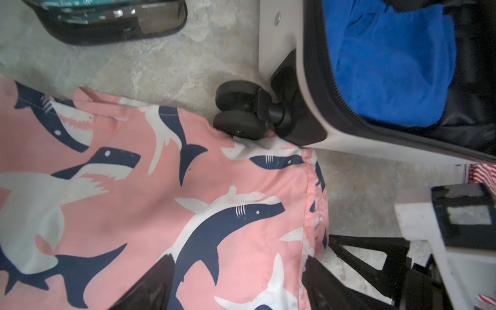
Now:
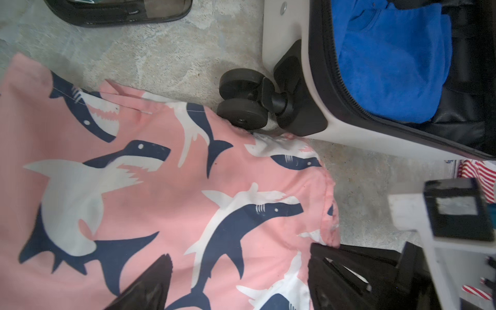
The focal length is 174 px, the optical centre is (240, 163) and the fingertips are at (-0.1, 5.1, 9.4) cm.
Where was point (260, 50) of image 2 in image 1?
[256, 59]
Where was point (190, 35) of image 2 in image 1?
[185, 48]
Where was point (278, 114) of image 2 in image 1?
[276, 124]
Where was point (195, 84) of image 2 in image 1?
[191, 96]
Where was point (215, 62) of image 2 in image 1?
[211, 74]
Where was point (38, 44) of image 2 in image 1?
[35, 64]
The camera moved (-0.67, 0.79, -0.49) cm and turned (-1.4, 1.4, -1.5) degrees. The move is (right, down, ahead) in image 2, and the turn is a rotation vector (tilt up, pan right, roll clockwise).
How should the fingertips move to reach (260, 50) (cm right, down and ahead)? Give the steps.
In image 1: (256, 59)
Lens distortion: small
Without the rotation = (256, 59) rotated by (1.4, -1.4, 1.5) degrees = (255, 54)
Disparity in x = 255 - 260 = -5 px, too small to triangulate
Depth ≈ 24.0 cm
Right of the camera ≈ 2.8 cm
Down from the camera ≈ -14.8 cm
Offset = (right, down, depth) - fingertips = (2.8, -14.8, 24.0) - (-0.1, 5.1, 9.4) = (2.9, -19.9, 14.6) cm
Between the fingers? no
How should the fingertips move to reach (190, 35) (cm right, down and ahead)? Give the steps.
In image 1: (185, 48)
Lens distortion: small
Without the rotation = (185, 48) rotated by (1.4, -1.4, 1.5) degrees = (182, 39)
Disparity in x = 182 - 190 = -8 px, too small to triangulate
Depth ≈ 20.9 cm
Right of the camera ≈ -6.0 cm
Down from the camera ≈ -14.5 cm
Offset = (right, down, depth) - fingertips = (-6.0, -14.5, 20.9) - (-0.1, 5.1, 9.4) = (-5.9, -19.6, 11.5) cm
Between the fingers? no
